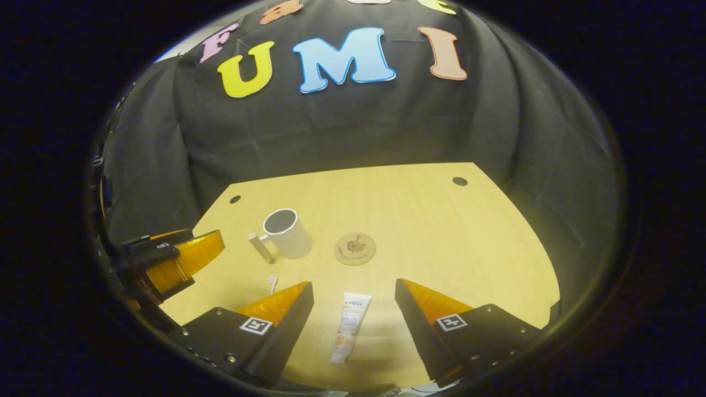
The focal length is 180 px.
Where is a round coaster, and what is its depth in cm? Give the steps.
Position in the image: (354, 250)
Opposite edges: (334, 248), (375, 248)
Size in the image = 375 - 334 = 41 px
Physical size: about 9.3 cm
Distance = focal length * physical size / size in the image = 180 * 9.3 / 41 = 40.8 cm
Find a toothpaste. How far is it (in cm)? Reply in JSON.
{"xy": [356, 301], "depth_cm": 27.9}
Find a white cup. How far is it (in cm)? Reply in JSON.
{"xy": [290, 230], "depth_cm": 32.4}
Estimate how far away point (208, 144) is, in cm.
65.0
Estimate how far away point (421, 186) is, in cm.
54.7
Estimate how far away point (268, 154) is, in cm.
70.8
